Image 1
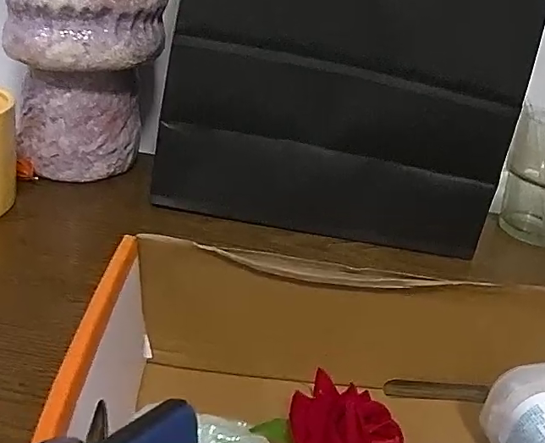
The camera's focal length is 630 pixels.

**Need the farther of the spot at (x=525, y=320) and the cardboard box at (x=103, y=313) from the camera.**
spot at (x=525, y=320)

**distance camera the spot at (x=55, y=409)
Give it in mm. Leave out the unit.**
180

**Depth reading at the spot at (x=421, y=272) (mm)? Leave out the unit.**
449

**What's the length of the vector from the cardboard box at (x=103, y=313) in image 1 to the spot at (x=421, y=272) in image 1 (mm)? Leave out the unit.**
278

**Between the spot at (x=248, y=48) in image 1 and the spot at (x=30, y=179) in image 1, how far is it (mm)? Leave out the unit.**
203

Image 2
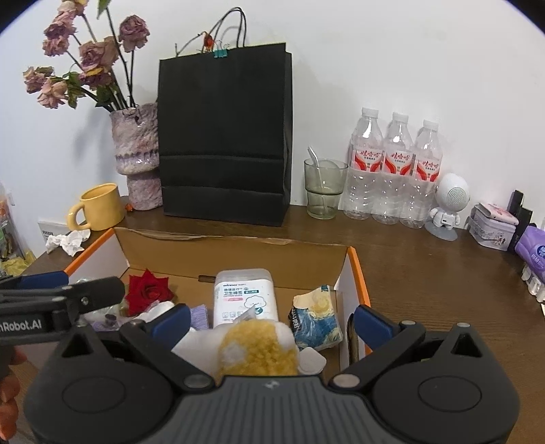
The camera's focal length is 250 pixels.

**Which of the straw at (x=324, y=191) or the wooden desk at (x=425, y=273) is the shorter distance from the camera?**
wooden desk

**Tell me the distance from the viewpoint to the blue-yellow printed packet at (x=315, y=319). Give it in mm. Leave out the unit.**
245

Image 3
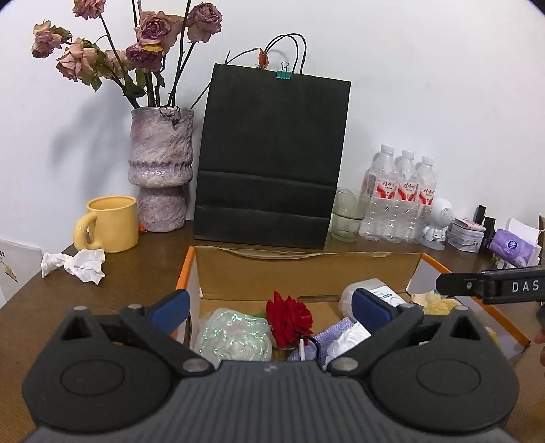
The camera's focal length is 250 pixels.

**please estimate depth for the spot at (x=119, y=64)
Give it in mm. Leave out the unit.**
323

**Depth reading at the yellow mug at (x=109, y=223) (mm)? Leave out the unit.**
348

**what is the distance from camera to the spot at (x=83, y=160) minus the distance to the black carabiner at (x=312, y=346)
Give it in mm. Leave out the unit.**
295

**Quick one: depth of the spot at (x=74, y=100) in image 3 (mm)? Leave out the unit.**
445

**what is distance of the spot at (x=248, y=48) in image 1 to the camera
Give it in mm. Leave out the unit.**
431

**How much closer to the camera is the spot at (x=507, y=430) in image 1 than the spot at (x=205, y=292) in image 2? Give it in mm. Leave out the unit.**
57

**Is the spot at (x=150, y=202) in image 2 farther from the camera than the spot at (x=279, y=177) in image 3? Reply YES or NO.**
YES.

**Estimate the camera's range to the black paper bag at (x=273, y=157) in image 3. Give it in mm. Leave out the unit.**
435

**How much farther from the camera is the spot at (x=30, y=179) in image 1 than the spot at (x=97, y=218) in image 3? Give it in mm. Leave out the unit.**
147

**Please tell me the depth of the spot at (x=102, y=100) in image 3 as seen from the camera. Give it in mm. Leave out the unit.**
460

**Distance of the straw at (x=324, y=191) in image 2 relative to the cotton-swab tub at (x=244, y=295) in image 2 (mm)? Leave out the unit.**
292

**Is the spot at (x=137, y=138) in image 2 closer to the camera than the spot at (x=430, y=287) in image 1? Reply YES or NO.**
NO.

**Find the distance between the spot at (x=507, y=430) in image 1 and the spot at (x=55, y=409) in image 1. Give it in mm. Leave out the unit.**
193

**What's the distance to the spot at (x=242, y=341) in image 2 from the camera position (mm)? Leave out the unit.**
168

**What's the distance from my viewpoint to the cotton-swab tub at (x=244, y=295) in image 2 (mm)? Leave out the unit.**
251

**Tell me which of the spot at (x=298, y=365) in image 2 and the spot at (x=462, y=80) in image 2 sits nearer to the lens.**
spot at (x=298, y=365) in image 2

